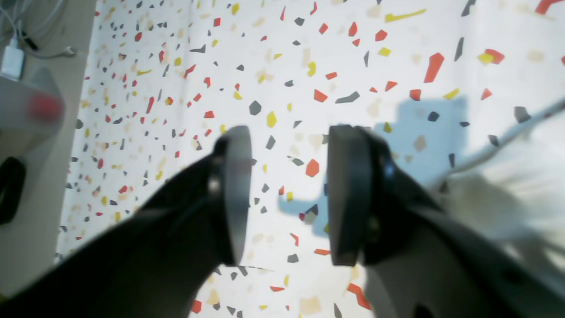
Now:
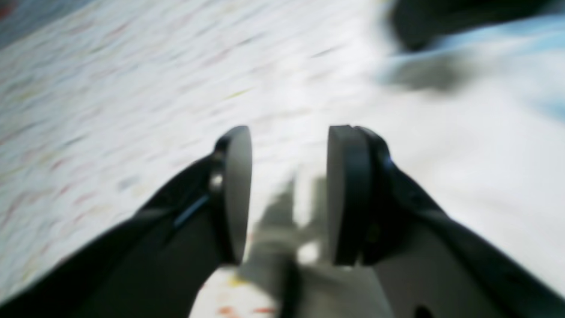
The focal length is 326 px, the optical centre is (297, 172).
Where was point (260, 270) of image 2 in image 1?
hidden
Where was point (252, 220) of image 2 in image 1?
hidden
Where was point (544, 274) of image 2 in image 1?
out of view
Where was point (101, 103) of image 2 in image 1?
[234, 9]
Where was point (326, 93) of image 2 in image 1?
[562, 35]
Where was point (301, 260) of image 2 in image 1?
hidden
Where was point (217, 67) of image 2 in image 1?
out of view
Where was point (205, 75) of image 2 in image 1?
out of view
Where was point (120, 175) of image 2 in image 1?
[247, 100]
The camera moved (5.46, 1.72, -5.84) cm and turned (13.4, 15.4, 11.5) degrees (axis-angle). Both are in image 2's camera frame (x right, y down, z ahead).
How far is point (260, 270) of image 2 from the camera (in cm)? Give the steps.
Match in image 1: hidden, so can't triangulate
Depth ≈ 26.7 cm
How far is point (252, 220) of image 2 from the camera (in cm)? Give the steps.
Match in image 1: hidden, so can't triangulate
Depth ≈ 28.1 cm
